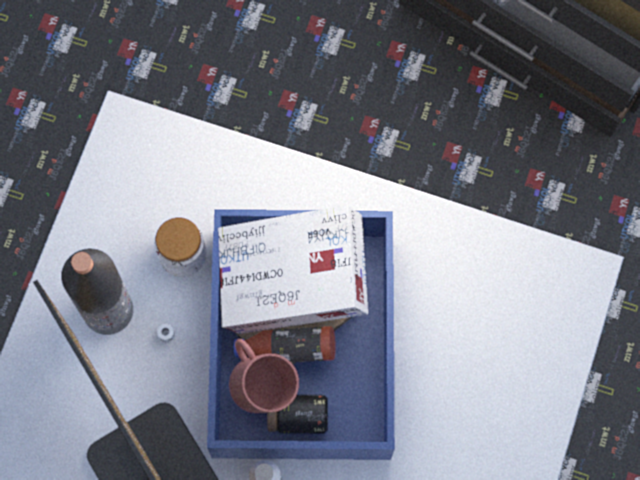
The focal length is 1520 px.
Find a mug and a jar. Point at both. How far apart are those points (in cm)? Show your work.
Mug: at (262, 381), depth ≈ 249.7 cm
Jar: at (180, 247), depth ≈ 253.9 cm
Offset across the image ≈ 26.0 cm
Depth offset = 253.9 − 249.7 = 4.2 cm
Distance = √(offset across the image² + depth offset²) = √(26.0² + 4.2²) = 26.3 cm
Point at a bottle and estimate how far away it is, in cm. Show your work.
Location: (97, 291)
Edges: (73, 303), (121, 279)
Apparent size = √((121 − 73)² + (303 − 279)²) = 54 px
True size ≈ 8.5 cm
Distance from the camera = focal length × true size / apparent size = 1520 × 8.5 / 54 = 239.3 cm
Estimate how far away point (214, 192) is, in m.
2.672
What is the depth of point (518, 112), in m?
3.682
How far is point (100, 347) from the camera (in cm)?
259.2
